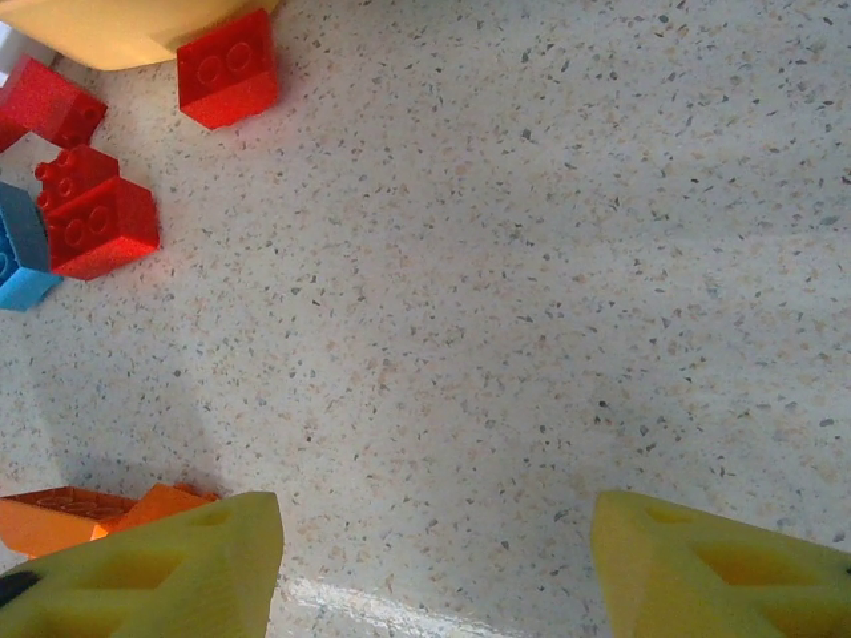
- I'm trying to aim at the orange-yellow container at (104, 33) — tell me the sideways and up/down shift. Answer in m. No need to be exact.
- 0.15 m to the left, 0.09 m up
- How distant is the blue brick at (24, 258) from the gripper fingertips in m? No need to be exact.
- 0.27 m
- find the forward offset of the orange-yellow container at (104, 33) from the fingertips along the tool axis
Answer in m. No need to be exact.
- 0.19 m
